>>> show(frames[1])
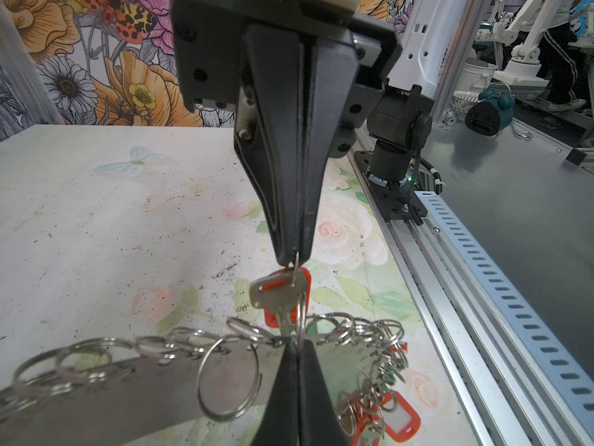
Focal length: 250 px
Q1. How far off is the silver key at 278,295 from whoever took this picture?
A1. about 10.3 centimetres

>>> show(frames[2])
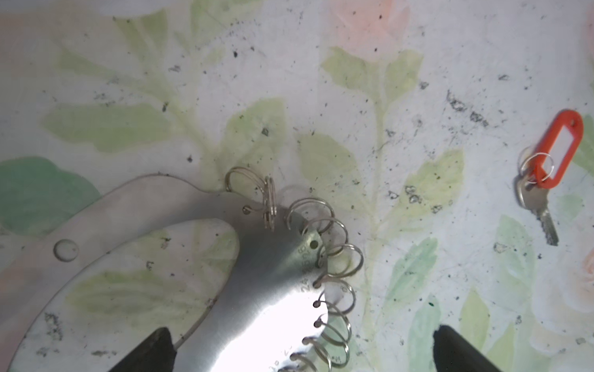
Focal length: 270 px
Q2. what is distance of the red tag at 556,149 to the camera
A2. about 15.6 centimetres

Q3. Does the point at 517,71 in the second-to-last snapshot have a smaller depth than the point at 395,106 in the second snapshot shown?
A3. nope

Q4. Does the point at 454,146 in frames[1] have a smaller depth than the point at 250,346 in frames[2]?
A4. nope

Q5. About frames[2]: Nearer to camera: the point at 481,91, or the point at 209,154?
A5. the point at 209,154

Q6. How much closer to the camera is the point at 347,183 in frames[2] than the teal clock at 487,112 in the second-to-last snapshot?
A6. 46.6 centimetres

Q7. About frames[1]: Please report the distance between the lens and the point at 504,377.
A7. about 23.1 centimetres

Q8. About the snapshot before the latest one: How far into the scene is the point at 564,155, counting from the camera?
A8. about 57.3 centimetres

